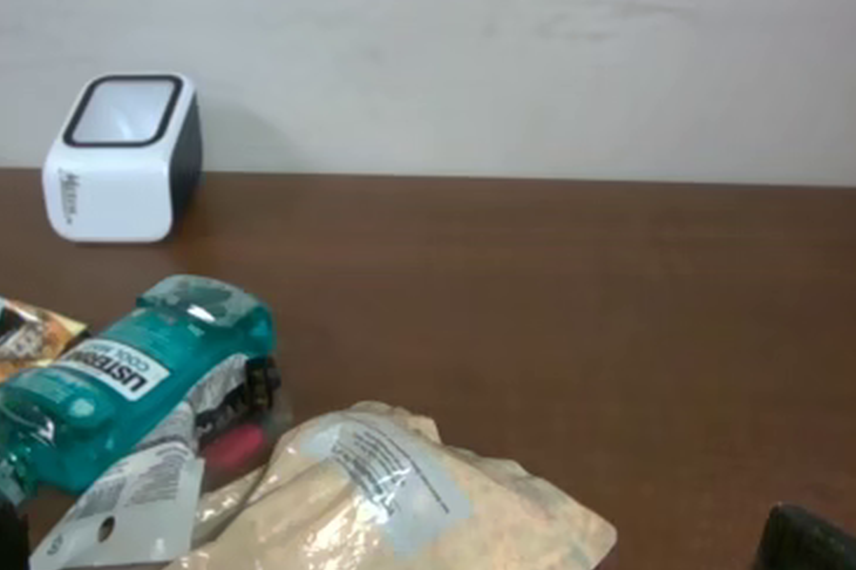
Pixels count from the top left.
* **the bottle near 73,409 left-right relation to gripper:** left
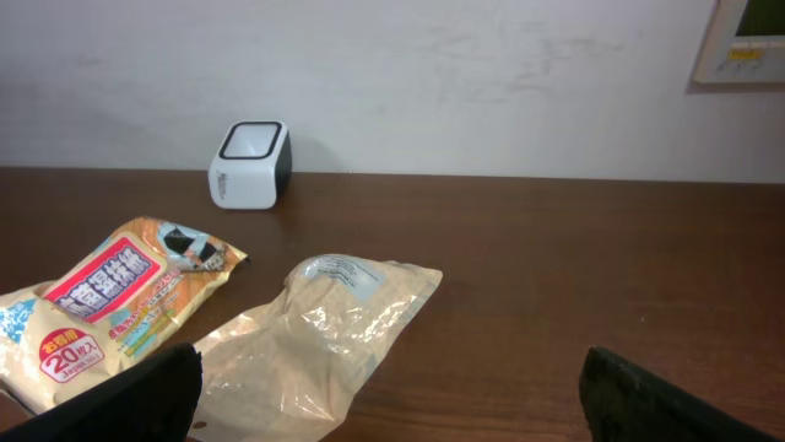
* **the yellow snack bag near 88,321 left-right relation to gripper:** left
